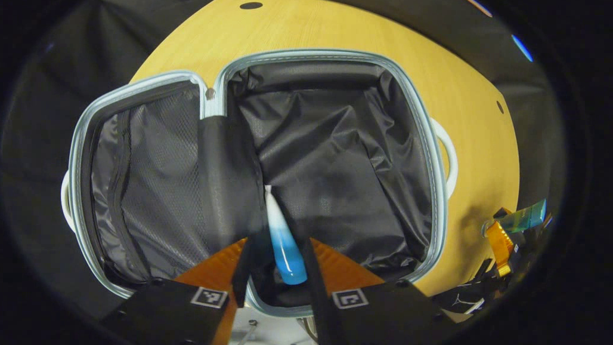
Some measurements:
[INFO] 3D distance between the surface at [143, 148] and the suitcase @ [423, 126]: 327 millimeters
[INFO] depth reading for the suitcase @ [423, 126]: 187 millimeters
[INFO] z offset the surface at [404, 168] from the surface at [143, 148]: 64 millimeters
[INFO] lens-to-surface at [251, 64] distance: 169 millimeters
